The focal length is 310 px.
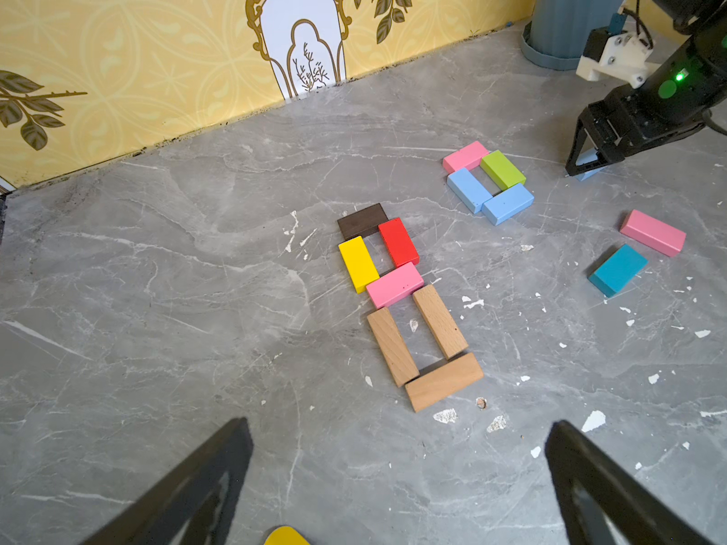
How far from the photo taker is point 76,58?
42.6 cm

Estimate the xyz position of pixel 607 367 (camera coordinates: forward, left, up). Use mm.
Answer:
(284, -244, -88)

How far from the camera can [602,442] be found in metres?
0.26

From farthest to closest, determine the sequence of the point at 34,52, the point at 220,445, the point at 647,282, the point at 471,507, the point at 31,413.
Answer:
the point at 34,52, the point at 31,413, the point at 647,282, the point at 471,507, the point at 220,445

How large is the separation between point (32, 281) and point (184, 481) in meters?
0.50

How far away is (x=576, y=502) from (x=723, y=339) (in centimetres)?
36.9

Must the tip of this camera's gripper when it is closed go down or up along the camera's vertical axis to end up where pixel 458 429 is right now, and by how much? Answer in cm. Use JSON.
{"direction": "down", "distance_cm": 9.0}

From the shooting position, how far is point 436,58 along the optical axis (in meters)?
0.54

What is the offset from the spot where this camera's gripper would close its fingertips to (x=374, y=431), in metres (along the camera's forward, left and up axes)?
(0.197, -0.002, -0.092)

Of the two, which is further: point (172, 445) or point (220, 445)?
point (172, 445)

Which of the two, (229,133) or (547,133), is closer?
(547,133)

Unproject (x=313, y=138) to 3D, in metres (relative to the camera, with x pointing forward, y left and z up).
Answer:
(0.480, 0.075, 0.197)

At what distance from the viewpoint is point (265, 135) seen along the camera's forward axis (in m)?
0.50

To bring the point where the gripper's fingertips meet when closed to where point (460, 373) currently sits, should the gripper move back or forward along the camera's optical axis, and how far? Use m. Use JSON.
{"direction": "forward", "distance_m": 0.193}

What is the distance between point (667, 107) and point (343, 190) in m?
0.36

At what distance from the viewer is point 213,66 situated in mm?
483

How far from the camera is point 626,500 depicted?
0.06 m

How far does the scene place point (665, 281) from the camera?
310 millimetres

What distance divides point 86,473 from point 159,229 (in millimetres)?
259

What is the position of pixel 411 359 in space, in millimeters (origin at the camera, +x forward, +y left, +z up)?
(303, -49, -81)

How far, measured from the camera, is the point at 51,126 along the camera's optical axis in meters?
0.47

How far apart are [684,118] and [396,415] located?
375mm

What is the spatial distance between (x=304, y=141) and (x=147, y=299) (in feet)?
0.95

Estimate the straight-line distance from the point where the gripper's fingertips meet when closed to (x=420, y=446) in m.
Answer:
0.22

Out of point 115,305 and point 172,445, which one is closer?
point 172,445

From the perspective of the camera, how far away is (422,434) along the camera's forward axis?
0.936 ft

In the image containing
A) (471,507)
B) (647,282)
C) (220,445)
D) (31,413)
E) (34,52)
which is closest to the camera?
(220,445)
